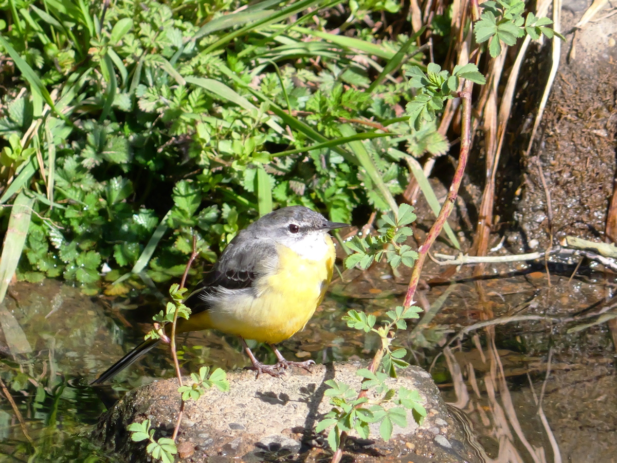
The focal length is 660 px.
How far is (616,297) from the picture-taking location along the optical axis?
566cm

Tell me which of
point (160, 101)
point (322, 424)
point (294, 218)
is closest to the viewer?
point (322, 424)

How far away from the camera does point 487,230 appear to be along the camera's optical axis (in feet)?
20.5

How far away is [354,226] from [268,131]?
1171 mm

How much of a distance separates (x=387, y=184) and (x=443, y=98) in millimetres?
2759

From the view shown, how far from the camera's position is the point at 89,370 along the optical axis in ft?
15.4

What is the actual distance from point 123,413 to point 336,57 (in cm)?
425

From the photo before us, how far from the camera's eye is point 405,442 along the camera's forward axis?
3514 mm

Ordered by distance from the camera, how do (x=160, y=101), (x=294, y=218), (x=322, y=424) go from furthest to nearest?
(x=160, y=101), (x=294, y=218), (x=322, y=424)

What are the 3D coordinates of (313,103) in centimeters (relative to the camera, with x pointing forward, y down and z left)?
(598, -116, -4)

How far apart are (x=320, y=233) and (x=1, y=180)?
2904 mm

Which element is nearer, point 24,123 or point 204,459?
point 204,459

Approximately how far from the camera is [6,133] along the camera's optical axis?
5.66 meters

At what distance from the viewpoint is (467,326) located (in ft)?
17.4

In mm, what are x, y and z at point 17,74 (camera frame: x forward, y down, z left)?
(6219, -1469, 2727)

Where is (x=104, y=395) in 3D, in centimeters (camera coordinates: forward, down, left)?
(447, 110, 138)

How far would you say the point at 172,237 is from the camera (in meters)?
5.90

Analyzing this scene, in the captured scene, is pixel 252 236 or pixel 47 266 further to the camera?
pixel 47 266

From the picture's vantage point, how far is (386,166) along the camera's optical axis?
6125 mm

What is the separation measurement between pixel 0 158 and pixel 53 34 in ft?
4.32

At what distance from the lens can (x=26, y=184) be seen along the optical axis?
5668 mm

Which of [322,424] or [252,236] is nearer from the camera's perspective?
[322,424]

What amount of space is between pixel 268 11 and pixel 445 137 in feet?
6.71
